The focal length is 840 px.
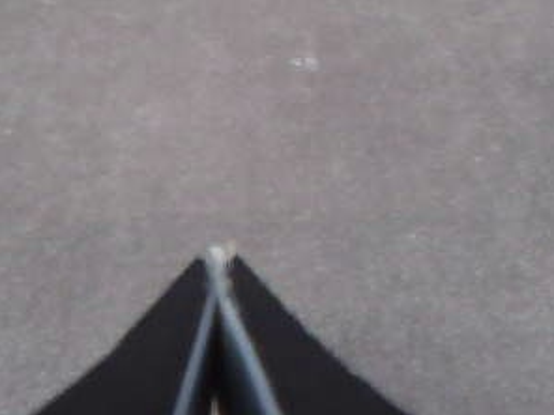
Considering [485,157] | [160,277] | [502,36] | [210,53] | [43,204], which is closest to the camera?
[160,277]

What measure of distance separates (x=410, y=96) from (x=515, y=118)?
0.046 meters

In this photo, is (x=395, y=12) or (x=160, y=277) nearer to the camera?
(x=160, y=277)

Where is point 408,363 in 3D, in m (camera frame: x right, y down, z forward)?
(0.041, 0.048, 0.273)

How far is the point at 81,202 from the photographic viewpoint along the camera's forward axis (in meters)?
0.319

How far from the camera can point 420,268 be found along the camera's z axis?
305 mm

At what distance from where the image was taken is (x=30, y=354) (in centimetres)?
26.5

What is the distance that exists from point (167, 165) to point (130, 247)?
0.160ft

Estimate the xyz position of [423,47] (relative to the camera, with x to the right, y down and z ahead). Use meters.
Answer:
(0.074, -0.080, 0.423)

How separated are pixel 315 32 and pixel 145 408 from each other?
1.192 feet

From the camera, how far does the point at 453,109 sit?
38.2cm

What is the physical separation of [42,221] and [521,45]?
257 millimetres

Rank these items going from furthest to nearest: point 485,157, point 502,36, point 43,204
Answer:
point 502,36 > point 485,157 > point 43,204

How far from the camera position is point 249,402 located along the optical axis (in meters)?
0.097

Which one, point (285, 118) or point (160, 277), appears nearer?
point (160, 277)

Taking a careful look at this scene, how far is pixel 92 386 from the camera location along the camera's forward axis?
89 millimetres

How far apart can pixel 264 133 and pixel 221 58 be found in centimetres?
6.4

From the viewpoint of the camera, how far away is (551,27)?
44.7 centimetres

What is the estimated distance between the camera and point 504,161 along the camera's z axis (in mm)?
355

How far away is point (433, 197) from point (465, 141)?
1.70 inches

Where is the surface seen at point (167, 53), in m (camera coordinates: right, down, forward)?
(-0.054, -0.076, 0.407)

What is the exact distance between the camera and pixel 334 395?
9.0 centimetres

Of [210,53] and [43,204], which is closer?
[43,204]
